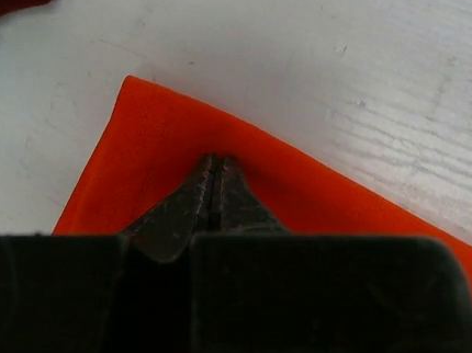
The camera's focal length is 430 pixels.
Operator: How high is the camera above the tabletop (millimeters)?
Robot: It's 152 mm up.
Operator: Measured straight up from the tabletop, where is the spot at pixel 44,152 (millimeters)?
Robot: It's 0 mm up.
